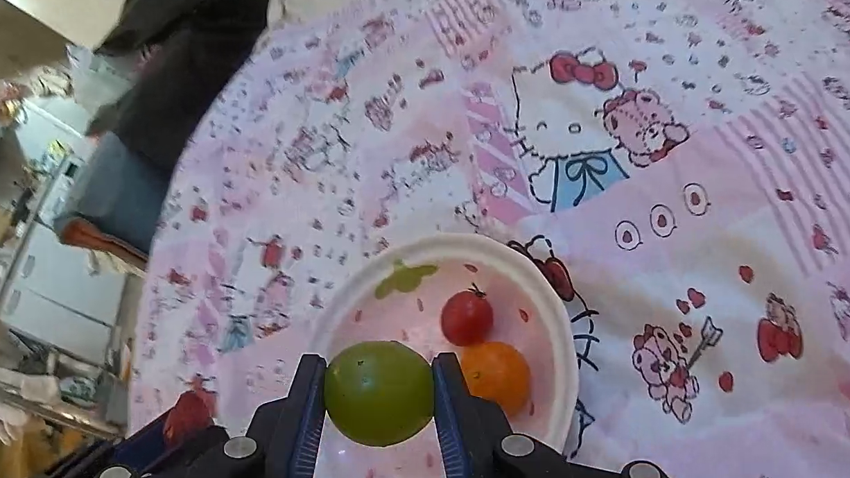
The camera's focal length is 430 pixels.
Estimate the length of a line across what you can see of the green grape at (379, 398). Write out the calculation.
Physical span ≈ 3.2 cm
Edges: (379, 340), (379, 447)
Span in pixels = 447 - 340 = 107 px
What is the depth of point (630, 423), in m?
0.171
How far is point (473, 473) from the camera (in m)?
0.074
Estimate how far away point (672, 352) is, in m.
0.171
